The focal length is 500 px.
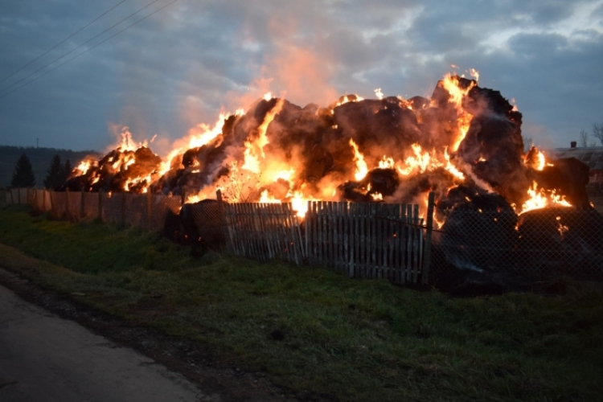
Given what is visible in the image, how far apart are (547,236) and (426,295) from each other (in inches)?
126

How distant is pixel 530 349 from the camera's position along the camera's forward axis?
618cm

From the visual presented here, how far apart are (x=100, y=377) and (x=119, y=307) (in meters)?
2.98

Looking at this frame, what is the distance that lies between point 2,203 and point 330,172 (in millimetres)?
36960

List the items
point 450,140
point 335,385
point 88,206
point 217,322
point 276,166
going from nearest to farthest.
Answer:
1. point 335,385
2. point 217,322
3. point 450,140
4. point 276,166
5. point 88,206

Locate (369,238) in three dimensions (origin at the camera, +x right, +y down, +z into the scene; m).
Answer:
(1.37, 0.76, 10.09)

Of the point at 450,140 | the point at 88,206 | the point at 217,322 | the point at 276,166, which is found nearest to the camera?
the point at 217,322

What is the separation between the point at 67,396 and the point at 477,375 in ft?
13.0

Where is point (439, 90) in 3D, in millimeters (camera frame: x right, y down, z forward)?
(4674, -3748, 16938)

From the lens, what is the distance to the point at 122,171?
2812 centimetres

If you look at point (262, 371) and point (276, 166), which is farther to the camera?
point (276, 166)

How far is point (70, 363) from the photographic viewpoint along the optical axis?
18.1 ft

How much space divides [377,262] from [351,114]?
914 centimetres

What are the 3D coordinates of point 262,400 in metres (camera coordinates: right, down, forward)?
(-0.36, 1.83, 4.57)

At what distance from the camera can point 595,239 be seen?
1039cm

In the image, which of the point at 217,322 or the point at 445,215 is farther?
the point at 445,215

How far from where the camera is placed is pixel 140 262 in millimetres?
14039

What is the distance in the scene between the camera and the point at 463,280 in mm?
8969

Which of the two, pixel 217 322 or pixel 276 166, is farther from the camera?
pixel 276 166

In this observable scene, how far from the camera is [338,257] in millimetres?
10594

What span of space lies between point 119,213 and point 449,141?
13.0 m

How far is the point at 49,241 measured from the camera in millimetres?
19875

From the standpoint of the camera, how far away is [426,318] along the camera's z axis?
7375mm
